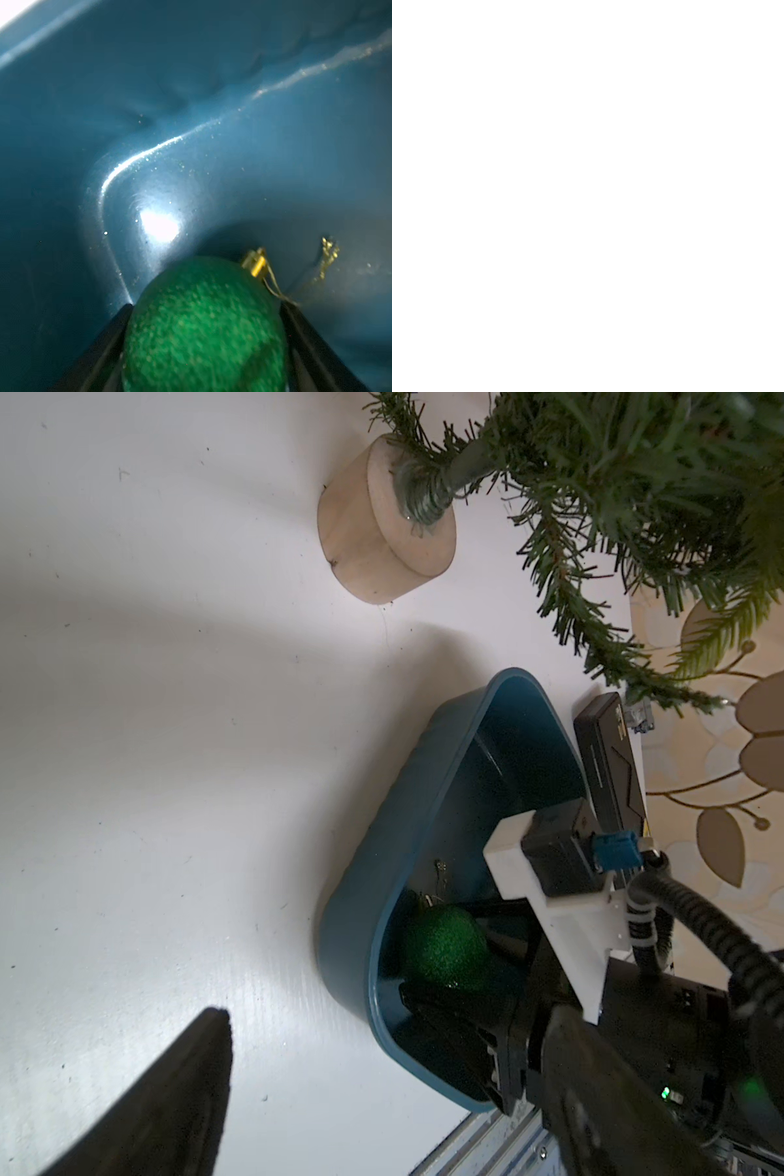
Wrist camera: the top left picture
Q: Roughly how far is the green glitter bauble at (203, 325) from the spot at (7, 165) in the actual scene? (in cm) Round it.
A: They're about 8 centimetres apart.
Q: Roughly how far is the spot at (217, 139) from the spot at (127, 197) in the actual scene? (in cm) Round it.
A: They're about 5 centimetres apart.
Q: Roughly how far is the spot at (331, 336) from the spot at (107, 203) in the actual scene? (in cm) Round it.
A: They're about 13 centimetres apart.
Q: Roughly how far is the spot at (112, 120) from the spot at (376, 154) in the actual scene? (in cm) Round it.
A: They're about 11 centimetres apart.
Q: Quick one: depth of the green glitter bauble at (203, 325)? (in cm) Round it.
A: Estimated at 7 centimetres.
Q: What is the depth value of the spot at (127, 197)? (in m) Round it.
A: I'd estimate 0.12 metres.
